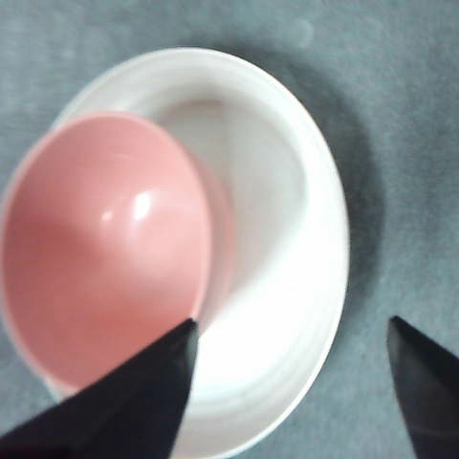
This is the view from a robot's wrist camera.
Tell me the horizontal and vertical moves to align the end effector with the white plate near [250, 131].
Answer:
left: 21 mm / up: 39 mm
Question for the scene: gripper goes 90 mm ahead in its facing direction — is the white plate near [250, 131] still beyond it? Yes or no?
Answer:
yes
